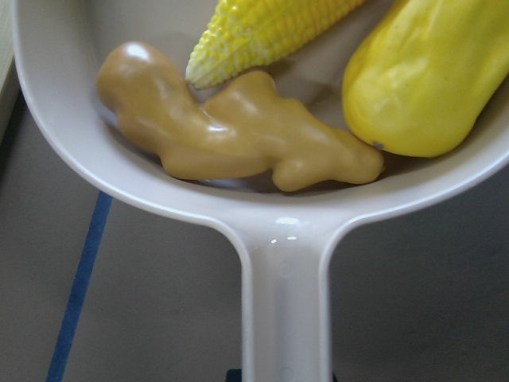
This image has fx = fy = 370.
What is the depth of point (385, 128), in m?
0.147
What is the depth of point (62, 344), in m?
0.242
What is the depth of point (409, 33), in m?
0.137
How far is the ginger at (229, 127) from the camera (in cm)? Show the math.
Physical size ~ 12.5 cm
Edges: (99, 96), (382, 164)
Size in the image = sqrt((382 - 99)**2 + (164 - 96)**2) = 291 px
Depth = focal length * physical size / size in the image = 370 * 12.5 / 291 = 15.9 cm
